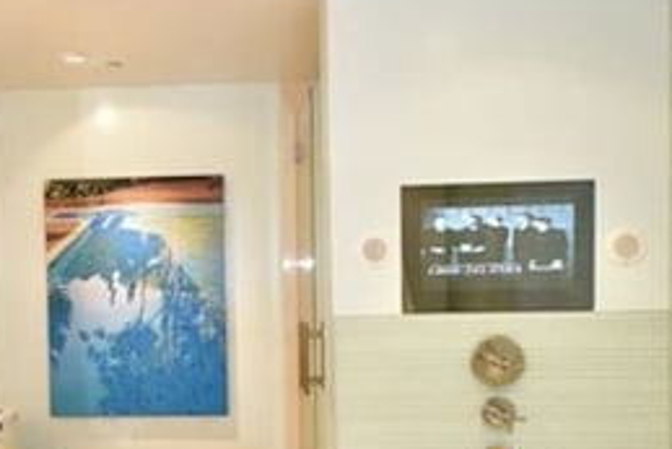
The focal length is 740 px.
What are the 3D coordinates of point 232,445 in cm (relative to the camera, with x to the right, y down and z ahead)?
(-53, 113, 367)

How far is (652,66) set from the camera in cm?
273

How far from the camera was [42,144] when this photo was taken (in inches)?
142

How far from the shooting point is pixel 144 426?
3581 millimetres

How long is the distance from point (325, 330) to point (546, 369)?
0.71 metres

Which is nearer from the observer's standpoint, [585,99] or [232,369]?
[585,99]

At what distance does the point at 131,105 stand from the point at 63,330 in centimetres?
120

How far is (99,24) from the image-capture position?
110 inches

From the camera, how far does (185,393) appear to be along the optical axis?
362 cm

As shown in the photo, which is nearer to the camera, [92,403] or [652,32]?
[652,32]

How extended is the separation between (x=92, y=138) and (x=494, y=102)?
1988mm

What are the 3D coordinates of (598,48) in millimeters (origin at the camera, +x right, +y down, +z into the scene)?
(778, -538, 2710)

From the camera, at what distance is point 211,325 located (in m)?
3.66

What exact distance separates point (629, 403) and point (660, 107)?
0.95 metres

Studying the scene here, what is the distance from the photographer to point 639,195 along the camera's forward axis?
2.70 metres

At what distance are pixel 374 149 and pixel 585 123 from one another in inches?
26.1

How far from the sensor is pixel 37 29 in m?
2.76

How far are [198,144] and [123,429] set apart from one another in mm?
1512

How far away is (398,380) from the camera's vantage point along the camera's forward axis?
252cm

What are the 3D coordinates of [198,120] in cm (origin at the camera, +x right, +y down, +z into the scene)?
(-71, -52, 375)
